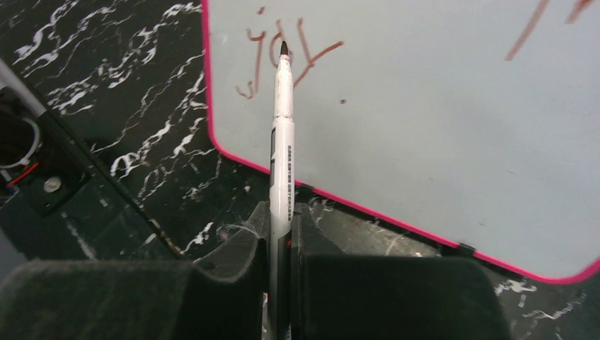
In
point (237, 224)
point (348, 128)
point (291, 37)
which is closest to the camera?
point (291, 37)

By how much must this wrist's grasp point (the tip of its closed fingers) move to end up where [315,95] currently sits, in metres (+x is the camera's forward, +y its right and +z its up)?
(0.096, 0.020, 0.080)

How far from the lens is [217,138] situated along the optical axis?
316mm

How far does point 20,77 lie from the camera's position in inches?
16.49

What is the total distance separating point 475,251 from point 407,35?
189 mm

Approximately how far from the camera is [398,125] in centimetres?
23.0

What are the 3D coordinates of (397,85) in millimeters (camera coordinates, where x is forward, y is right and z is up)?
(215, 68, 62)

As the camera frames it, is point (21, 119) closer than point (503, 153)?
No

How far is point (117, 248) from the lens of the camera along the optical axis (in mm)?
333

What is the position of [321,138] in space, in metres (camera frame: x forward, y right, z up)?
(0.266, 0.018, 0.030)

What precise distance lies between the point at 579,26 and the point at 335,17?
0.445 ft

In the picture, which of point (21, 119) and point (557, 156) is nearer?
point (557, 156)

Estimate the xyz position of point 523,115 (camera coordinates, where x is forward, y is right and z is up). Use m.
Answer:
(0.193, 0.142, 0.037)

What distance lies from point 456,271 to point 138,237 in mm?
364

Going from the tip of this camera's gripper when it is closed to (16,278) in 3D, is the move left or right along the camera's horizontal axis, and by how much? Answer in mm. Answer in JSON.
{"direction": "left", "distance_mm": 22}

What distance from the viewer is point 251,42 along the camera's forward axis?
0.798 feet

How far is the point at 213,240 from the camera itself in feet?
1.06

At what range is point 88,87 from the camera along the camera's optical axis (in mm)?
400

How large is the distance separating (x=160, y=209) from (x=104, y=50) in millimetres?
247

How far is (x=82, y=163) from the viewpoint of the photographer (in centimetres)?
37.1

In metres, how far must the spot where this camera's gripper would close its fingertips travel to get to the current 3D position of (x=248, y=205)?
0.19

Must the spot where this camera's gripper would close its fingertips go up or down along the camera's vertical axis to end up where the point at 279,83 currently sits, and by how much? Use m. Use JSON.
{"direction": "up", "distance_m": 0.055}

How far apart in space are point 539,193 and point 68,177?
1.535ft

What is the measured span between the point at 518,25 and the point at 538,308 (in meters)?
0.24

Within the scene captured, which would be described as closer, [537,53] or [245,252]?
[245,252]

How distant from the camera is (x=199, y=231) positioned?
1.074 ft

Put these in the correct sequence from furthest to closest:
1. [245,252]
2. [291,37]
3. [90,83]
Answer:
1. [90,83]
2. [291,37]
3. [245,252]
